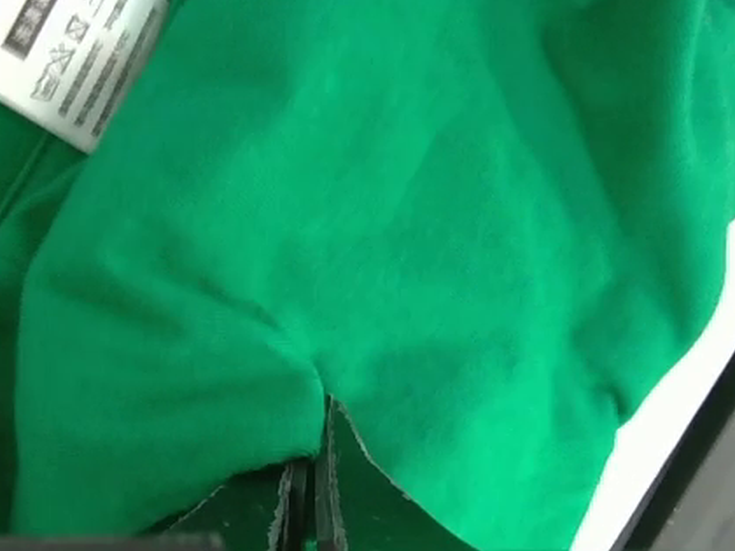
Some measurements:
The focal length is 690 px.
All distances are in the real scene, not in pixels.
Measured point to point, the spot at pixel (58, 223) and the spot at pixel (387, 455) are 9 cm apart.
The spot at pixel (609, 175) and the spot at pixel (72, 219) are 14 cm apart.
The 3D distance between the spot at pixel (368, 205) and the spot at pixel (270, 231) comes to 3 cm.
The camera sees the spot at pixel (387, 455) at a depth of 16 cm.
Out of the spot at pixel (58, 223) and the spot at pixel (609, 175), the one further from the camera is the spot at pixel (609, 175).
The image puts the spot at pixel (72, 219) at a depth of 11 cm.
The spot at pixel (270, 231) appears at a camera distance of 13 cm.
